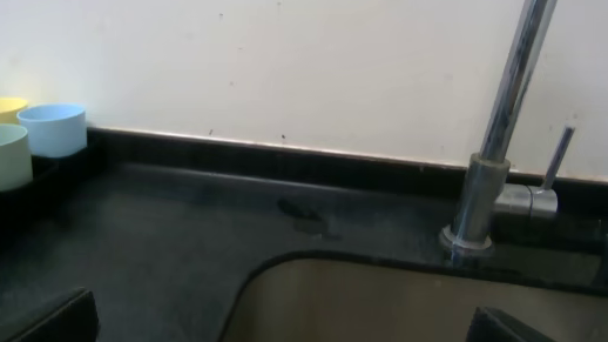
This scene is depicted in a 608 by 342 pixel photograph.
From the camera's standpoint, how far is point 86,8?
479 mm

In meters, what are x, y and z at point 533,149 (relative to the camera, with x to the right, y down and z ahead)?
(0.284, -0.026, 0.493)

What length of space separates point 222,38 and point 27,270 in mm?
329

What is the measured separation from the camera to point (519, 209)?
39.6 cm

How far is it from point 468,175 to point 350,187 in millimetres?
158

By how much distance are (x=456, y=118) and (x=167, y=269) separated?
374mm

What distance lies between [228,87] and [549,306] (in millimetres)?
432

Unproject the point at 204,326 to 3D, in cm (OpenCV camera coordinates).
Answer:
(-7.7, 12.1, 29.1)

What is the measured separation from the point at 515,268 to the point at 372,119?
230mm

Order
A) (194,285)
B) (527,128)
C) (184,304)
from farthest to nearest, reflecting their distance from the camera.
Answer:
(527,128), (194,285), (184,304)

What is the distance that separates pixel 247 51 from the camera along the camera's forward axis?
18.83 inches

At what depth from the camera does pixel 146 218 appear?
423 mm

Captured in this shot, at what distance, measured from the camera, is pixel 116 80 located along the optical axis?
1.682 feet

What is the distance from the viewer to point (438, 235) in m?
0.435

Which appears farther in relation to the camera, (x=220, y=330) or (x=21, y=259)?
(x=21, y=259)

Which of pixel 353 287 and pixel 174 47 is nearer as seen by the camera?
pixel 353 287

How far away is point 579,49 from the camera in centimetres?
44.5

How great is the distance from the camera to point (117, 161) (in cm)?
53.8

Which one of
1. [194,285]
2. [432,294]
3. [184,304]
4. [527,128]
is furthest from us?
[527,128]

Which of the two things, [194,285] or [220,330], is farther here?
[194,285]

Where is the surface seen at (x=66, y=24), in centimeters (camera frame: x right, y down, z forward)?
(-31.2, -19.3, 49.0)

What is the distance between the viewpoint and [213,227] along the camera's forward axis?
1.362 ft

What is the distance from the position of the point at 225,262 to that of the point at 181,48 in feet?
0.935
